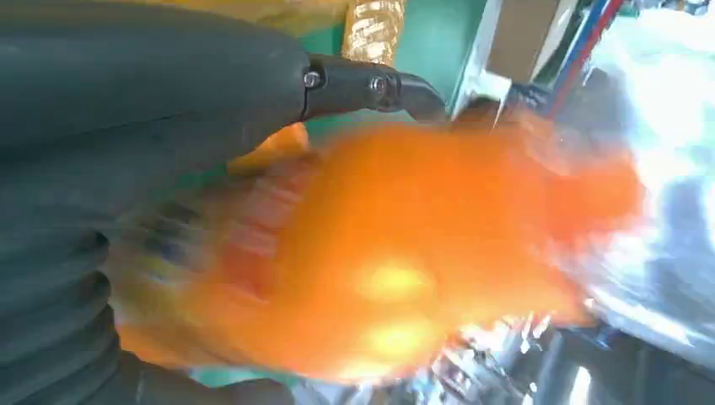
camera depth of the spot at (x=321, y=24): 0.383 meters
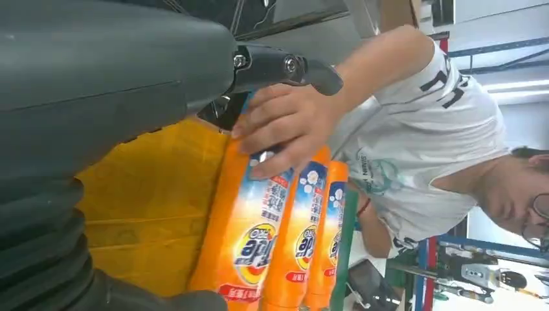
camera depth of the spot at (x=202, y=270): 0.295 meters
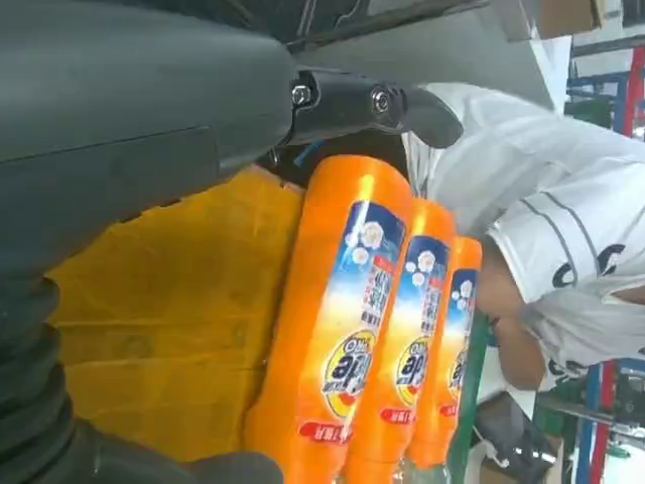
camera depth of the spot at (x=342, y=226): 0.326 meters
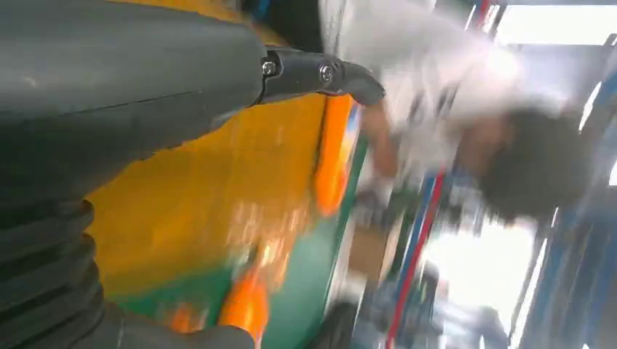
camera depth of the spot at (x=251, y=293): 0.509 meters
